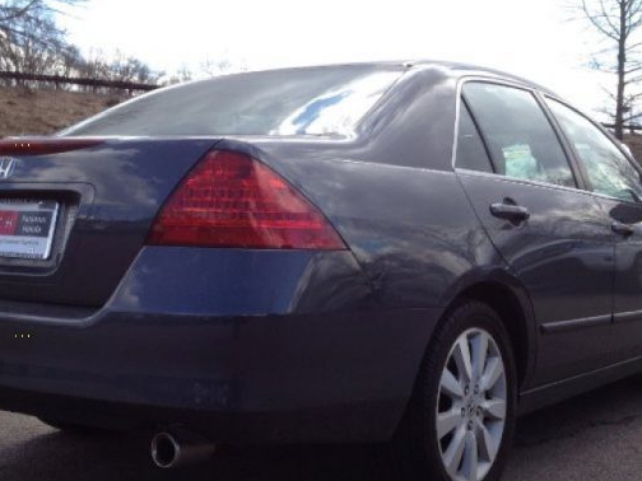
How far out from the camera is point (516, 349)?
385cm

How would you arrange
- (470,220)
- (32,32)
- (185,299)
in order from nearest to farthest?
(185,299)
(470,220)
(32,32)

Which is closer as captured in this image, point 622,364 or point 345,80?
point 345,80

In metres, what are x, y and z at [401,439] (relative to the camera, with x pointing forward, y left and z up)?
(3.23, -0.25, -0.62)

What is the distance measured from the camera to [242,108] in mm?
3713

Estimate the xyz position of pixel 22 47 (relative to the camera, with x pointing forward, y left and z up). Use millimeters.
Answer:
(21348, 6207, 4013)

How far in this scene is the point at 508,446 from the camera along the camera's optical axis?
3693 millimetres

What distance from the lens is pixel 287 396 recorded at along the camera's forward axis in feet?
9.17

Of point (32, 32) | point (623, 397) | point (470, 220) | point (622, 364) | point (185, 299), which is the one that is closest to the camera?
point (185, 299)

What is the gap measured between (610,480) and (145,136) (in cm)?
221

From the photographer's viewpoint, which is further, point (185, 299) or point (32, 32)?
point (32, 32)

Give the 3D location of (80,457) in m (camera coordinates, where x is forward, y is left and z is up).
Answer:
(4.07, 0.96, -0.87)

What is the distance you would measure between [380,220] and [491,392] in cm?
88

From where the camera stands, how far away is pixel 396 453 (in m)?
3.24

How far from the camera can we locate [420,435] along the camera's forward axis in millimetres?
3206

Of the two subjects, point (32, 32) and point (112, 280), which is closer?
point (112, 280)

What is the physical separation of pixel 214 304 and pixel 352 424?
1.91 ft

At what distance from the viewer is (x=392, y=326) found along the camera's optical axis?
3.06 meters

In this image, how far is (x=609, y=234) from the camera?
457 centimetres

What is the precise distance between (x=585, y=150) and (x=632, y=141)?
4198 centimetres

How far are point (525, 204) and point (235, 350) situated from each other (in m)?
1.61

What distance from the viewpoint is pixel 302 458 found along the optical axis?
4130 millimetres

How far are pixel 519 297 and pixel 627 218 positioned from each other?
1.36 metres
